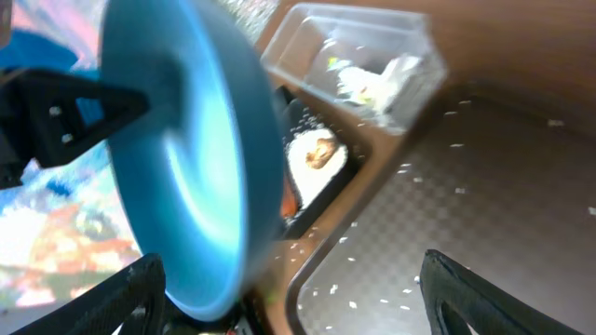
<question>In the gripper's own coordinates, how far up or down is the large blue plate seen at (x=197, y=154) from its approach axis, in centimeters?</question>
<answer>2.1 centimeters down</answer>
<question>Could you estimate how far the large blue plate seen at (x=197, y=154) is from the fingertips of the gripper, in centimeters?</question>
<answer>about 17.2 centimeters</answer>
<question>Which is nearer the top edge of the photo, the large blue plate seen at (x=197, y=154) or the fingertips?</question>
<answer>the large blue plate seen at (x=197, y=154)</answer>
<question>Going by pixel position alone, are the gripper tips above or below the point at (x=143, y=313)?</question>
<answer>above</answer>
